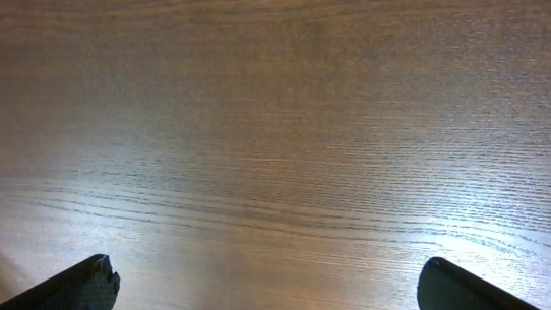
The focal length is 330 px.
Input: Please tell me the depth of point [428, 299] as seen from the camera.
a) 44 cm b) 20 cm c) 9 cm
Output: c)
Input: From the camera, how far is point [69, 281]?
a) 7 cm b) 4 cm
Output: a)
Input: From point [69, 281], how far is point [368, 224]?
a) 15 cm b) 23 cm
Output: b)
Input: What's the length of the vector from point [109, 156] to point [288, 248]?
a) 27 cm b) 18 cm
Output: b)
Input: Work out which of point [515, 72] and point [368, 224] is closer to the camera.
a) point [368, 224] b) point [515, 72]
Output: b)
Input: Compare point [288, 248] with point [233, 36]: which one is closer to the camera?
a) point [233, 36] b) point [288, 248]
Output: a)
